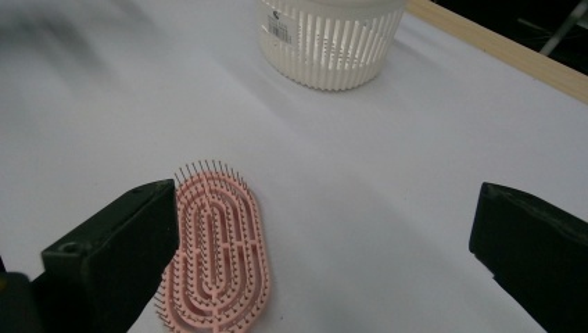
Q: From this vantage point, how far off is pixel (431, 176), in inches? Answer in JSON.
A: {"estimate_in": 10.2}
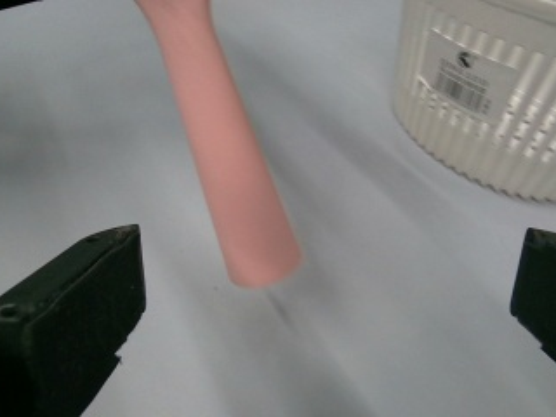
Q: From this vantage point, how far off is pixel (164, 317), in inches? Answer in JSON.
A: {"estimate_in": 7.1}
